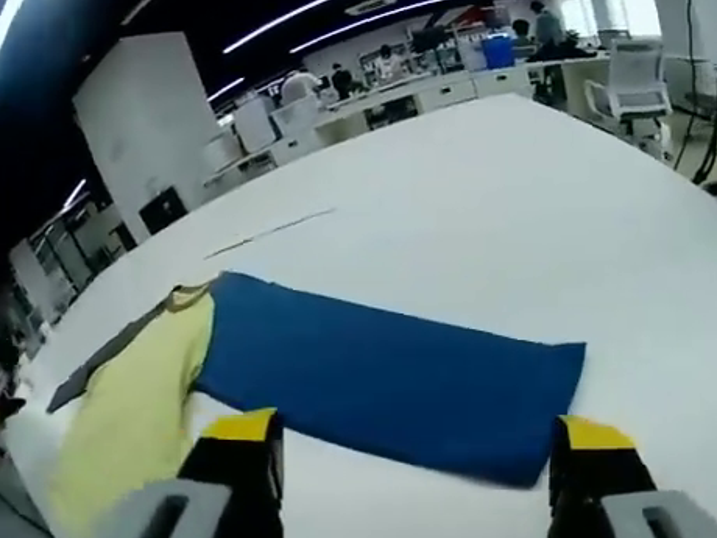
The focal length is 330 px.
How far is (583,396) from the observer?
13.0 cm

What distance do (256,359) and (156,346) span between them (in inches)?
8.35

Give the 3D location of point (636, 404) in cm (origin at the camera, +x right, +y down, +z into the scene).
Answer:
(13.3, 7.0, 10.8)

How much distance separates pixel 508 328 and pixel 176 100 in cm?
353.2

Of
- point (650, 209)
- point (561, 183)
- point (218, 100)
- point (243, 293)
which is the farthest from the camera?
point (218, 100)

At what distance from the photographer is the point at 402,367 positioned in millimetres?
202

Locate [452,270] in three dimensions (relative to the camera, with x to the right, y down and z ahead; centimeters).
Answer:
(7.8, 0.1, 26.4)

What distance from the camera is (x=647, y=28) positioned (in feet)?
6.590

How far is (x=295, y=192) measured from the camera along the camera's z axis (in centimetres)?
71.2

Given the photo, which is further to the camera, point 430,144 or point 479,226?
point 430,144

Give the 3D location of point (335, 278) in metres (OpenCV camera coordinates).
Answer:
(-0.023, 0.010, 0.334)

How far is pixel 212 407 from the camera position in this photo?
245 mm

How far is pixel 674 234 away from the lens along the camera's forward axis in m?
0.172

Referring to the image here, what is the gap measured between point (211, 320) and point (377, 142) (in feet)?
2.152

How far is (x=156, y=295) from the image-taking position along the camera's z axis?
573 millimetres

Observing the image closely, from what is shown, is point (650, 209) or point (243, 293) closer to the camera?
point (650, 209)

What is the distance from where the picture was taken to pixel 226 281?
0.441 meters

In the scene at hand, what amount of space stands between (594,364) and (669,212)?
18.7 centimetres

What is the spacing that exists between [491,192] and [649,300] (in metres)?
0.233

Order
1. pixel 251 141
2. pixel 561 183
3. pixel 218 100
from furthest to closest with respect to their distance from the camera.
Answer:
1. pixel 218 100
2. pixel 251 141
3. pixel 561 183

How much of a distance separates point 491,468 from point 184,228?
1154 mm

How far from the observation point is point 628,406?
110 millimetres

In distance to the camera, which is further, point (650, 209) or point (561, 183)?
point (561, 183)
